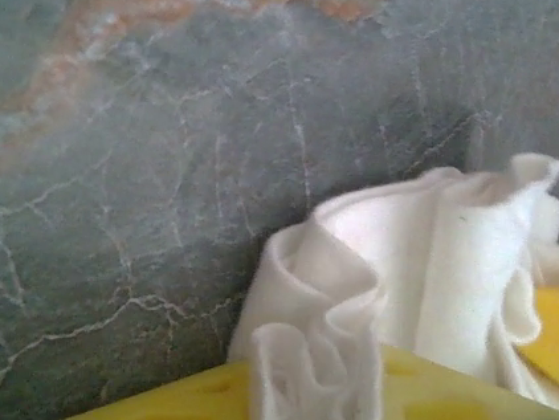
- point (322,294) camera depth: 0.089 m
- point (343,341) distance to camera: 0.081 m
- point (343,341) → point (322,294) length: 0.011 m
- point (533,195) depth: 0.121 m
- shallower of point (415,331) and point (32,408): point (32,408)
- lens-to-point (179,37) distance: 0.082 m
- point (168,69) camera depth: 0.081 m
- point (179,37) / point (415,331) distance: 0.075 m
